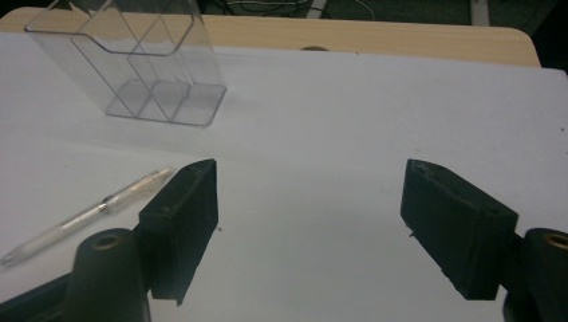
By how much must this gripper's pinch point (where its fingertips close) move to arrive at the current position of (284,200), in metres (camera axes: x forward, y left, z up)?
(0.126, 0.008, -0.026)

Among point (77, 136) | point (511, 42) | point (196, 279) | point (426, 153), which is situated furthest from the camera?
point (511, 42)

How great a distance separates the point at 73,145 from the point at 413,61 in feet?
1.195

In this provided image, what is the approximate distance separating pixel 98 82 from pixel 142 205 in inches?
4.83

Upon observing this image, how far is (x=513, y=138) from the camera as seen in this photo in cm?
24.6

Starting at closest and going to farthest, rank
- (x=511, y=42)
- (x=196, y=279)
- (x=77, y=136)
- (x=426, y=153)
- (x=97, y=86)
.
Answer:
(x=196, y=279) → (x=426, y=153) → (x=97, y=86) → (x=77, y=136) → (x=511, y=42)

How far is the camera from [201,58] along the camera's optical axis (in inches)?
10.33

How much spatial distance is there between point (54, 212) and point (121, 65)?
143 mm

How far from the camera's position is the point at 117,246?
63 mm

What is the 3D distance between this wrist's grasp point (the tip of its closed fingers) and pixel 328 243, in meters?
0.119

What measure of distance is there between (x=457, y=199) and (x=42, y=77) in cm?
47.2

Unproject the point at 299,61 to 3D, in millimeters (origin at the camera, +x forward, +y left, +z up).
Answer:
(326, -18, 111)

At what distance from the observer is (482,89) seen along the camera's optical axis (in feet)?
0.912

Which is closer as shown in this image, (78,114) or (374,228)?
(374,228)

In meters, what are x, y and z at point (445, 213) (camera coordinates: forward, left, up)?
(0.076, -0.043, -0.014)

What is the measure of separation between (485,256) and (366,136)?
0.670 ft

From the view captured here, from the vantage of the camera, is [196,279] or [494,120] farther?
[494,120]

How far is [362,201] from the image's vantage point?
0.230 meters

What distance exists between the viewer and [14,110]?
338 mm

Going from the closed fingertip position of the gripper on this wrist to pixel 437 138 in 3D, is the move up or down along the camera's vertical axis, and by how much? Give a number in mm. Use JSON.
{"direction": "up", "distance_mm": 26}

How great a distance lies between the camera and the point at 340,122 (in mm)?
275

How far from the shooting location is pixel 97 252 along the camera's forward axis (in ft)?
0.199

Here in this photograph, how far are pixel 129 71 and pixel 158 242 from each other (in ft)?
0.760

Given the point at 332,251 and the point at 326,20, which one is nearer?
the point at 332,251

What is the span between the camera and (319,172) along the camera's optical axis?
0.817ft

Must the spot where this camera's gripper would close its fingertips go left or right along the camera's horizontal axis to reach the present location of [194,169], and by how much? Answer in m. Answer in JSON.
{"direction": "left", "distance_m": 0.036}

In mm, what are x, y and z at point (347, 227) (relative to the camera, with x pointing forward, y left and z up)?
(220, -49, -51)
